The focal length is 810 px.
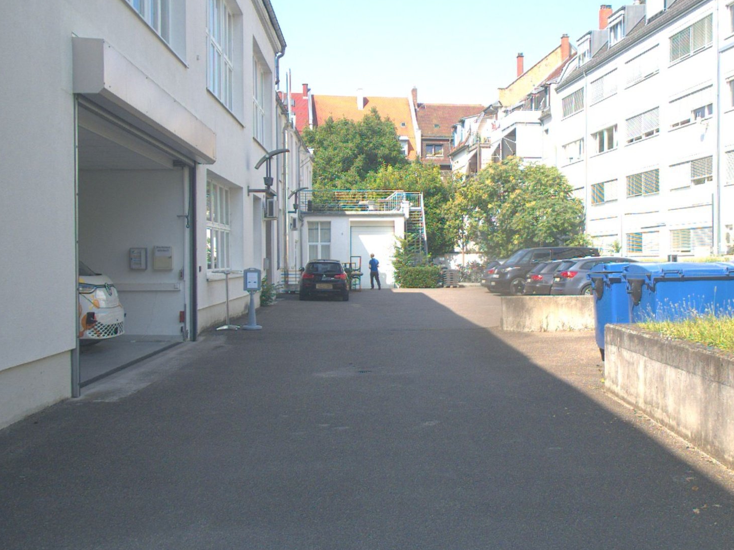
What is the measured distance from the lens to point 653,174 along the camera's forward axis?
4208cm

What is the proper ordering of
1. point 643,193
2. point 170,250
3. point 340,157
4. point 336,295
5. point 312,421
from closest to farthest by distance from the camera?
point 312,421 → point 170,250 → point 336,295 → point 643,193 → point 340,157

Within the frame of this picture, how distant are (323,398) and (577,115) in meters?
46.9

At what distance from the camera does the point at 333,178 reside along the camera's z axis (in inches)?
2823

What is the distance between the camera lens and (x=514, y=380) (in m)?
10.1

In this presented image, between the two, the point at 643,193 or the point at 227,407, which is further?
the point at 643,193

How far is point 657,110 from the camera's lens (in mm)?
41455

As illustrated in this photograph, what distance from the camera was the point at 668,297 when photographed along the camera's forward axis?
887 cm

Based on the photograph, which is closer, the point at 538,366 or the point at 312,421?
the point at 312,421

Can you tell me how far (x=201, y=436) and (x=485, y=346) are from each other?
735cm

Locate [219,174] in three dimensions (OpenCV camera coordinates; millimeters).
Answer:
(-3149, -2058, 17568)

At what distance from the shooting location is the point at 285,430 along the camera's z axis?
25.0 feet

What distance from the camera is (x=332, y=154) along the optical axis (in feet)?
246

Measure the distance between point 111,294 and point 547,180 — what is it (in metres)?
41.7

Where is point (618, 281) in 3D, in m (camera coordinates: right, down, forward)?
(3.34, 0.08, 10.64)

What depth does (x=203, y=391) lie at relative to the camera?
1010 centimetres

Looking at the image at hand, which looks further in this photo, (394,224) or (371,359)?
(394,224)

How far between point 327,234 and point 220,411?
3708 cm

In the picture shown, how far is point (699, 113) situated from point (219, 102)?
25151mm

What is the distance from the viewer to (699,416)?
643cm

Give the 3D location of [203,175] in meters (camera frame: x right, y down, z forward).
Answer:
(-3.16, -1.85, 15.97)

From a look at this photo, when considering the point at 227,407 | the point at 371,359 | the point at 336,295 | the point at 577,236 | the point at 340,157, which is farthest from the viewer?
the point at 340,157

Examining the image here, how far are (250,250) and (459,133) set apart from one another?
5901cm
